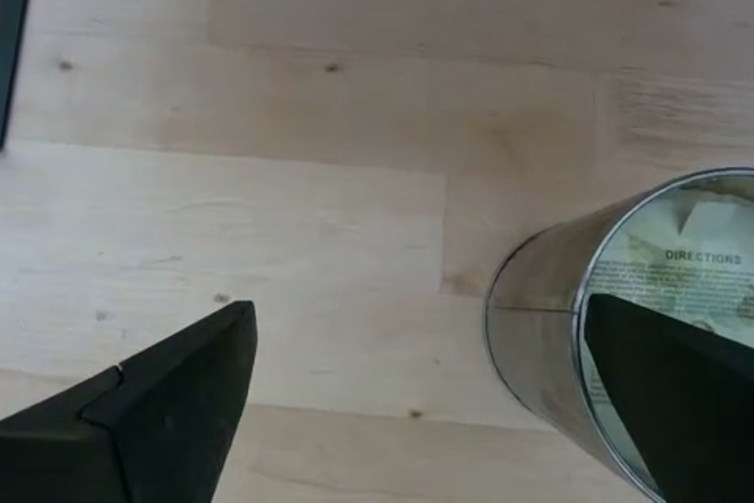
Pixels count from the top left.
**Question:** How far is the squat metal tin seen at (718, 277) from my fingertips? Use centimeters.
**Answer:** 7.7 cm.

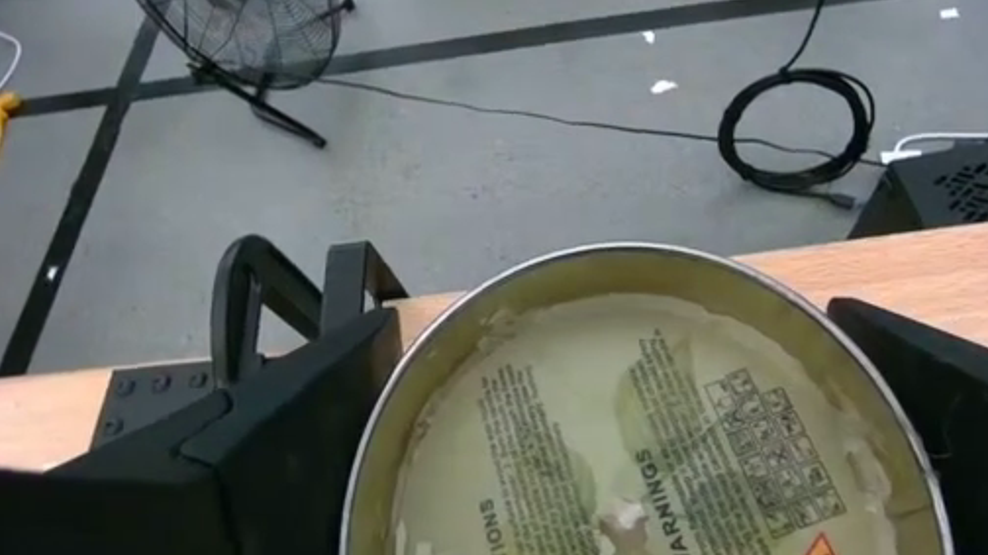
**Question:** How far is the greenish-gold tin seen at (634, 414) from my fingertips? Use centimeters.
**Answer:** 1.6 cm.

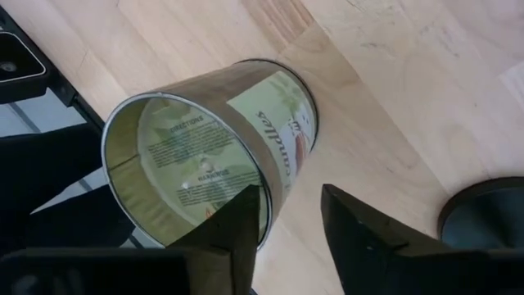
**Question:** How far is the tin seen at (213, 172) from my fingertips? Use centimeters.
**Answer:** 3.7 cm.

